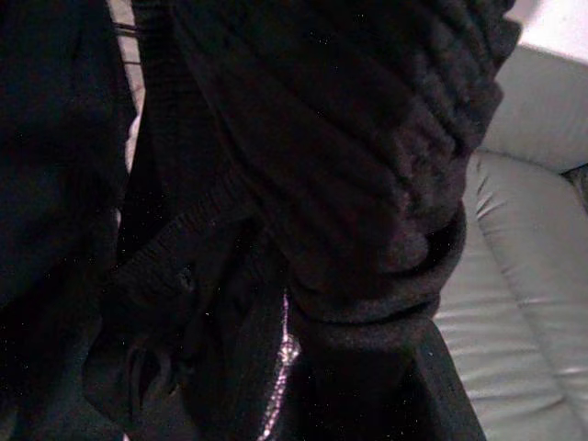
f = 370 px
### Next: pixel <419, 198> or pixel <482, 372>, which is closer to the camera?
pixel <419, 198>

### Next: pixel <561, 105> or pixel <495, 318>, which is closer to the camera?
pixel <495, 318>

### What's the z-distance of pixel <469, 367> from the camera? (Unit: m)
about 0.396 metres

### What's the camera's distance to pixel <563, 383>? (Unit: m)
about 0.427 metres

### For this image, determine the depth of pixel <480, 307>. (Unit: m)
about 0.444 metres

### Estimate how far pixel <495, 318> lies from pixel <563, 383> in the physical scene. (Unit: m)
about 0.103 metres

